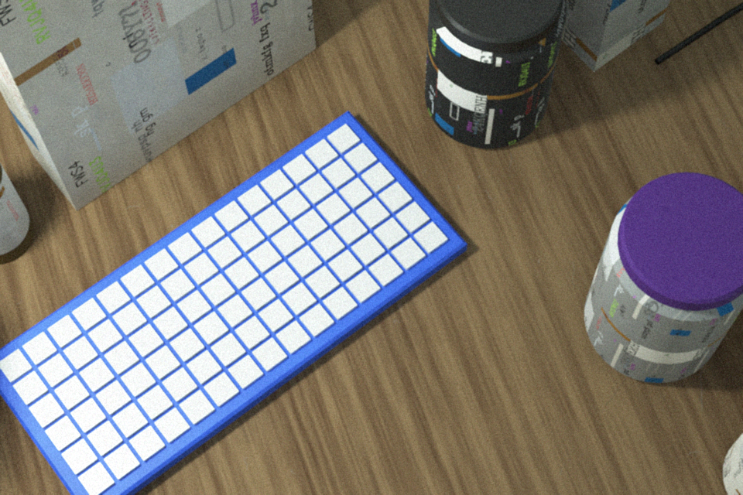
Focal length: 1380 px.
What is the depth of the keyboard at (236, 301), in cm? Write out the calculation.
Real size ≈ 30.0 cm
Endpoints: (36, 443), (410, 180)
Apparent size = √((410 - 36)² + (443 - 180)²) = 457 px
Distance from the camera = focal length · real size / apparent size = 1380 · 30.0 / 457 = 90.6 cm
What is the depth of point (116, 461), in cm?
85.8
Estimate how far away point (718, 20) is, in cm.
99.8
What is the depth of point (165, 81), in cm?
89.5
